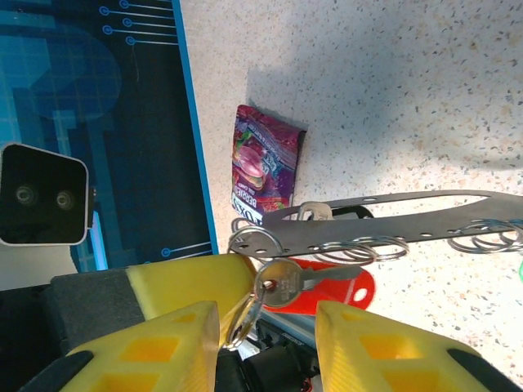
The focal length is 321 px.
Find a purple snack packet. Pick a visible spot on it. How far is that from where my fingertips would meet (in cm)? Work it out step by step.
Where the fingertips would meet: at (267, 318), depth ≈ 9.3 cm
Purple snack packet: at (263, 166), depth ≈ 36.7 cm
Ahead = object depth − fingertip depth = 36.7 − 9.3 = 27.4 cm
Right of the fingertips ≈ 0.0 cm
Down from the fingertips ≈ -7.2 cm
Straight-line distance = √(ahead² + right² + down²) = √(27.4² + 0.0² + (-7.2)²) = 28.3 cm
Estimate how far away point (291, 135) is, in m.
0.329
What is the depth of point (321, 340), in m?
0.087
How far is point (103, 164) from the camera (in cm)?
60.1
